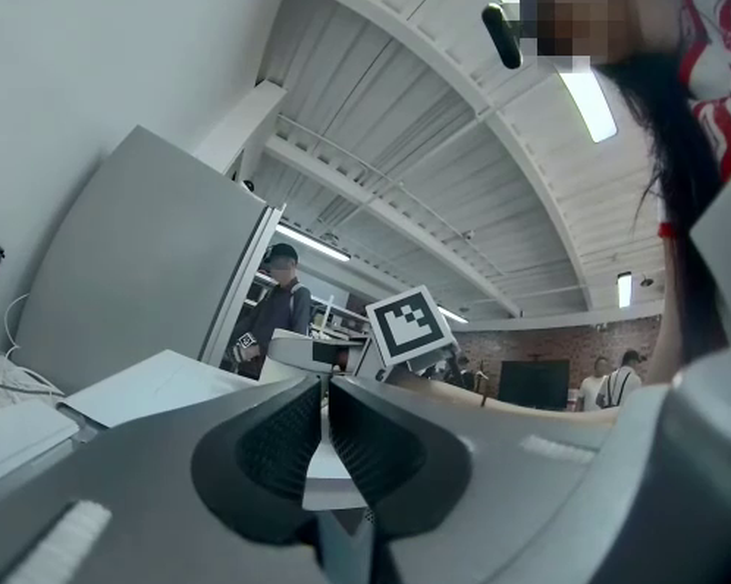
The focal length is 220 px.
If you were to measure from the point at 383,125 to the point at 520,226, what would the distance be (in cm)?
183.5

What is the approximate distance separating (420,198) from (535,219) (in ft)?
4.167

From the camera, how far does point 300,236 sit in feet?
8.960

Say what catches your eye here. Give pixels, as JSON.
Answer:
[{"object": "ceiling lamp", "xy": [586, 106]}]

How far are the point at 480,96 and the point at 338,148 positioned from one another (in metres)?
1.271

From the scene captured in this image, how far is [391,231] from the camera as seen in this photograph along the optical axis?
2884 mm

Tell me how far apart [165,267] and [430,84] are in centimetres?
185.8

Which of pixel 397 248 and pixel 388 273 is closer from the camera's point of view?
pixel 397 248

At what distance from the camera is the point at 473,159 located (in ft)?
5.416

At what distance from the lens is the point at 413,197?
2.215 metres

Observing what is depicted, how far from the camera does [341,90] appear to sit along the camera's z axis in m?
1.316

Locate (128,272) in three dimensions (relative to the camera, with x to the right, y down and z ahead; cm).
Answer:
(-56.0, -3.6, 35.4)

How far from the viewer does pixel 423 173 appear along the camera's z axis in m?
1.944

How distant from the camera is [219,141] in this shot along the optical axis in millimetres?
990

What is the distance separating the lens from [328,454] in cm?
16.2

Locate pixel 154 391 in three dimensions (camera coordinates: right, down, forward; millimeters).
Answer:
(-170, 88, 129)

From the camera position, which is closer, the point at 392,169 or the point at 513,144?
the point at 513,144

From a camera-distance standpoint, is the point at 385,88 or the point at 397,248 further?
the point at 397,248
